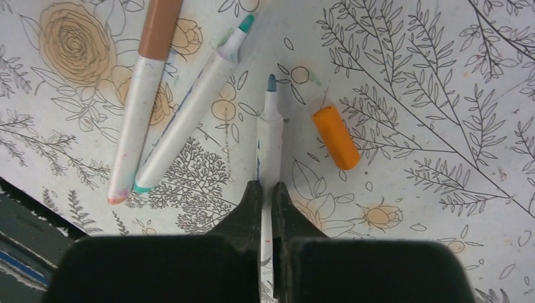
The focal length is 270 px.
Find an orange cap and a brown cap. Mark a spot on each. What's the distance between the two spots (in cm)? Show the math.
Orange cap: at (329, 125), depth ≈ 12.8 cm
Brown cap: at (160, 25), depth ≈ 11.9 cm
Difference across the image ≈ 8.7 cm
Depth difference = 12.8 - 11.9 = 0.9 cm
Total distance = √(difference across the image² + depth difference²) = √(8.7² + 0.9²) = 8.7 cm
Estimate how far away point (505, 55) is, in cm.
11.3
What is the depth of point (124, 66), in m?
0.14
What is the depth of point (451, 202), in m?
0.14
